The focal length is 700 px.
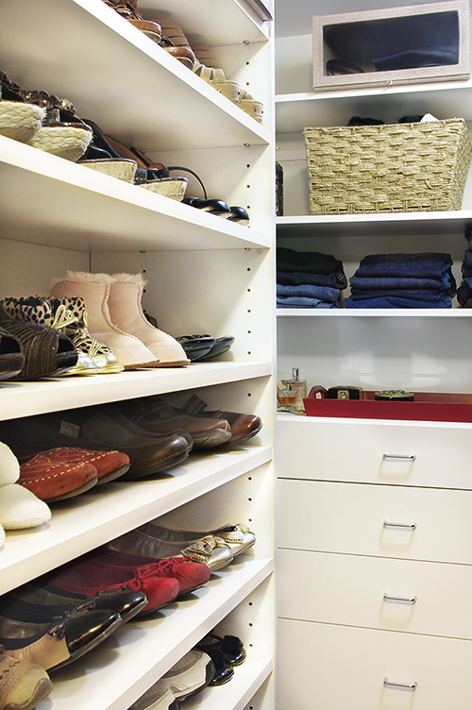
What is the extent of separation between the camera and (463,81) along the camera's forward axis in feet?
6.36

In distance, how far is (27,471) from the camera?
98 centimetres

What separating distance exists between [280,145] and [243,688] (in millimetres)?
1740

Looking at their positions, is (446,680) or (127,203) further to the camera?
(446,680)

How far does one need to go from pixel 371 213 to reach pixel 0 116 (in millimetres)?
1439

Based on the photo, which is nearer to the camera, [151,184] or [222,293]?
[151,184]

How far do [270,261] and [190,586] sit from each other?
0.82 metres

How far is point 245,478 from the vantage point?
175 cm

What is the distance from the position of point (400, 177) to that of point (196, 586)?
4.33ft

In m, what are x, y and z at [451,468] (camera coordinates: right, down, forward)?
(0.57, 0.30, 1.83)

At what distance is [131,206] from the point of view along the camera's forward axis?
1.03m

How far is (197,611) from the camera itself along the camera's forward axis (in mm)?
1277

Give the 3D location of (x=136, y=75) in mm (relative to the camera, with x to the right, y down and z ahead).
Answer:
(-170, -477, 1189)

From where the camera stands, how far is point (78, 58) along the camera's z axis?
3.65 feet

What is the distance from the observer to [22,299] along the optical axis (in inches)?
40.5

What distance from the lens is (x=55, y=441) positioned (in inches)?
46.1

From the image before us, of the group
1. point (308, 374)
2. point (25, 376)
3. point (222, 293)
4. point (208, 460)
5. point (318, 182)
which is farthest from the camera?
point (308, 374)

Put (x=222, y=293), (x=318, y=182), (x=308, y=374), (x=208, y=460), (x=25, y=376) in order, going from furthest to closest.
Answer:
1. (x=308, y=374)
2. (x=318, y=182)
3. (x=222, y=293)
4. (x=208, y=460)
5. (x=25, y=376)

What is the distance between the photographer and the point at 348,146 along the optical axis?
2.01 meters

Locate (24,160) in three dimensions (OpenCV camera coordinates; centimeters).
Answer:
(-23, -21, 77)

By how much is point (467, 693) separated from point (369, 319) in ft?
3.83

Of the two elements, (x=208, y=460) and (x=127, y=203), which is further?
(x=208, y=460)

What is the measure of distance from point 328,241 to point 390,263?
0.39 meters
